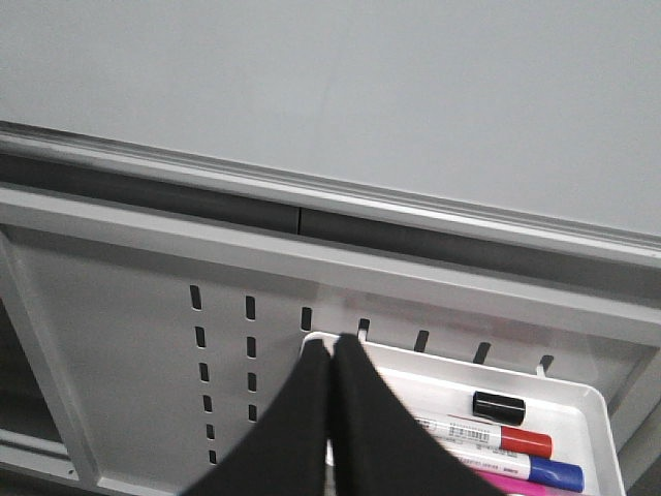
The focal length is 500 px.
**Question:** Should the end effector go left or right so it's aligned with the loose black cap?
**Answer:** Right.

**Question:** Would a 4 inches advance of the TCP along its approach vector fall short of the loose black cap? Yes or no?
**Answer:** Yes.

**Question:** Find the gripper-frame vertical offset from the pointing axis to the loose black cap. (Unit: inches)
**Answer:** Down by 6.0 inches.

